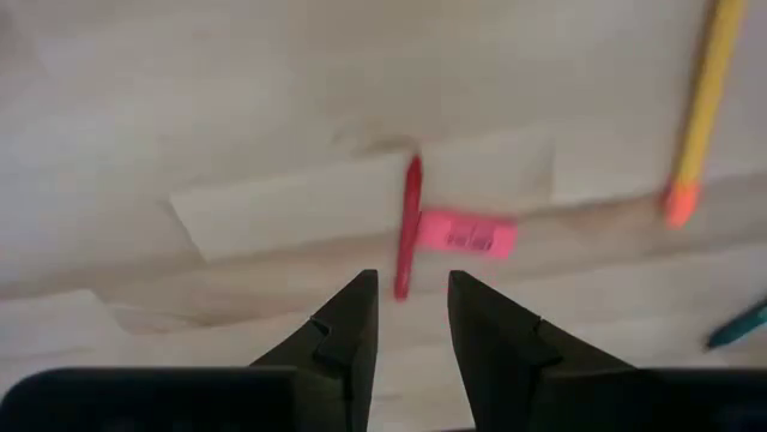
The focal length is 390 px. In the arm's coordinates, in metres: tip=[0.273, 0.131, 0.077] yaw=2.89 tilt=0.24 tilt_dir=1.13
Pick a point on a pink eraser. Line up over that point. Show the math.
Pink eraser: at (457, 232)
Where the gripper would land: (412, 153)
Gap right in the picture ≈ 0.025 m
Gap up in the picture ≈ -0.041 m
Picture right, in the arm's axes = (cos(yaw), sin(yaw)) = (cos(2.89), sin(2.89)) = (-0.969, 0.249)
Picture up, in the arm's axes = (-sin(yaw), cos(yaw)) = (-0.249, -0.969)
Move = gap right × picture right + gap up × picture up = 0.025 × (-0.969, 0.249) + (-0.041) × (-0.249, -0.969) = (-0.014, 0.046) m
New position = tip + move = (0.273, 0.131) + (-0.014, 0.046) = (0.259, 0.177) m
Length of the move = √((-0.014)² + 0.046²) = 0.048 m
Lined up to begin with (within 0.02 m)? 0.048 ≥ 0.02, so no
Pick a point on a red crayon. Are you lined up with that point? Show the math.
Red crayon: at (411, 205)
Where the gripper would land: (412, 153)
Gap right in the picture ≈ 0.000 m
Gap up in the picture ≈ -0.026 m
Picture right, in the arm's axes = (cos(yaw), sin(yaw)) = (cos(2.89), sin(2.89)) = (-0.969, 0.249)
Picture up, in the arm's axes = (-sin(yaw), cos(yaw)) = (-0.249, -0.969)
Move = gap right × picture right + gap up × picture up = 0.000 × (-0.969, 0.249) + (-0.026) × (-0.249, -0.969) = (0.006, 0.025) m
New position = tip + move = (0.273, 0.131) + (0.006, 0.025) = (0.279, 0.156) m
Length of the move = √(0.006² + 0.025²) = 0.026 m
Lined up (within 0.02 m)? 0.026 ≥ 0.02, so no
